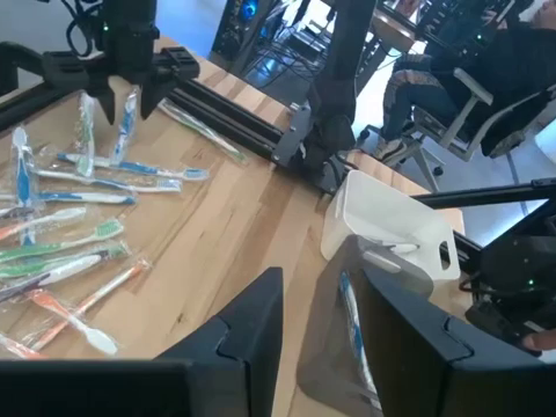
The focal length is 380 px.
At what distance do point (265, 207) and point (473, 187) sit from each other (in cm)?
266.3

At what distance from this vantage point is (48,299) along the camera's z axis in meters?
0.36

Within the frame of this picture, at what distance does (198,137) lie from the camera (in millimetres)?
610

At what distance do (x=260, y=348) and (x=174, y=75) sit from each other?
510mm

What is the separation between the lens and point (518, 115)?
1929mm

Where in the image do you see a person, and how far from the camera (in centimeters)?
(532, 46), 165.7 centimeters

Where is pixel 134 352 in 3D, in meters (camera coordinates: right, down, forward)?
(-0.139, 0.140, 0.366)

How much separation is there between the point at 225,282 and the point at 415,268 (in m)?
0.25

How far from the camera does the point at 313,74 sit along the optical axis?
2672mm

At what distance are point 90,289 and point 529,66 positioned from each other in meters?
2.02

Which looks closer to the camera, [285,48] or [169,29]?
[169,29]

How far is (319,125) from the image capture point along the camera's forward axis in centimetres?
57.2

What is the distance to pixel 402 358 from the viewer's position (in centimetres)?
7.3

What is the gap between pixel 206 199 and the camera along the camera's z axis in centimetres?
53.2

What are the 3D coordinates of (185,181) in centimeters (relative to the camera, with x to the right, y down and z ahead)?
(-13.0, -3.9, 53.7)

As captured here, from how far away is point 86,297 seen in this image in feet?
1.25

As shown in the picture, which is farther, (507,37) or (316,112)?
(507,37)

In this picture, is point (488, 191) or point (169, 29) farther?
point (169, 29)
